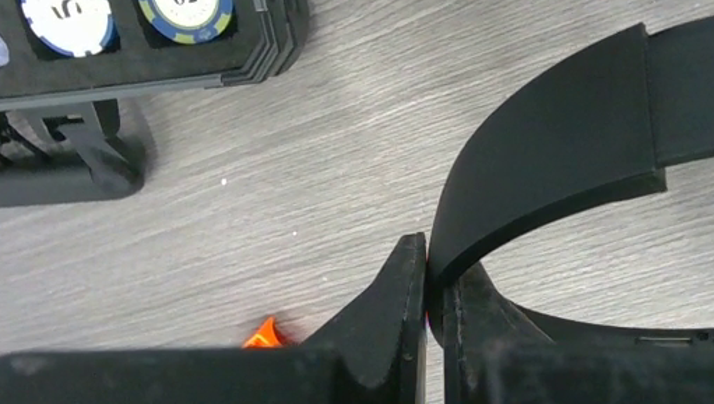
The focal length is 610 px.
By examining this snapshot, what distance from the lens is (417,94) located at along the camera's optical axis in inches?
11.21

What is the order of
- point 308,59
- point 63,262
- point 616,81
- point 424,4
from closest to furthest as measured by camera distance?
1. point 616,81
2. point 424,4
3. point 308,59
4. point 63,262

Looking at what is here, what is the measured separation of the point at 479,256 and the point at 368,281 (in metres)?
0.238

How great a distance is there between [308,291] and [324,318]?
1.8 cm

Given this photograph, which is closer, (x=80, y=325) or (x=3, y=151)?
(x=3, y=151)

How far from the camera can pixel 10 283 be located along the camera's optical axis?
0.399 meters

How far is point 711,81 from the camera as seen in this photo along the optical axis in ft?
0.220

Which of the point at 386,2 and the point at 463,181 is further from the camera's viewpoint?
the point at 386,2

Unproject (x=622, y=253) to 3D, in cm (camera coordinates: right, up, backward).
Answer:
(13.2, -2.6, -28.6)

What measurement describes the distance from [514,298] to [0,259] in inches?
12.03

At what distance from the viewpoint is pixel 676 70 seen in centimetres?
7.1

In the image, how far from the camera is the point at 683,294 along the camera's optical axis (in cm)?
28.4

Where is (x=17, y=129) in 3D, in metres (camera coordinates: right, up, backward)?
(-0.169, 0.037, -0.329)

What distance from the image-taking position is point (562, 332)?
0.589 feet

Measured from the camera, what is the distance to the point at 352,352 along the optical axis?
0.080 meters

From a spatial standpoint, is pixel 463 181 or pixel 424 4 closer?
pixel 463 181

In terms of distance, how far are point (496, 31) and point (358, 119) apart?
0.079m

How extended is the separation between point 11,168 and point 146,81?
0.408ft

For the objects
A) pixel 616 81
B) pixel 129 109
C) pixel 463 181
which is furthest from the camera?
pixel 129 109

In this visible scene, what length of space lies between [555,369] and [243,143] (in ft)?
0.977

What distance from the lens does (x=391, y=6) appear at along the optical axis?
0.273 metres

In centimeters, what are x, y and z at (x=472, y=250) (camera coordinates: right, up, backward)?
(1.9, -0.8, -9.5)

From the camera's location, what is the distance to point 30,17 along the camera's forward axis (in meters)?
0.266
